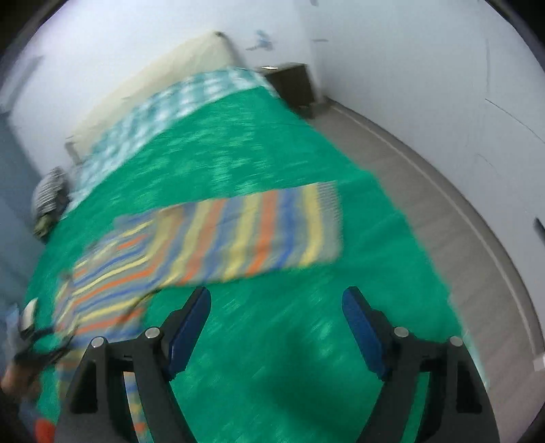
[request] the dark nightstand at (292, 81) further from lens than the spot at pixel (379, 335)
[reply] yes
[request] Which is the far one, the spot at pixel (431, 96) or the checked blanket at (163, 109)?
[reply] checked blanket at (163, 109)
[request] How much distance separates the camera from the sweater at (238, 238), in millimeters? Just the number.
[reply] 256
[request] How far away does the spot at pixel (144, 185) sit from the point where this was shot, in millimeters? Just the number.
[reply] 489
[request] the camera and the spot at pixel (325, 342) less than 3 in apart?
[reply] no
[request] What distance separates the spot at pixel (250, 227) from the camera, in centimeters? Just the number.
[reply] 26.0
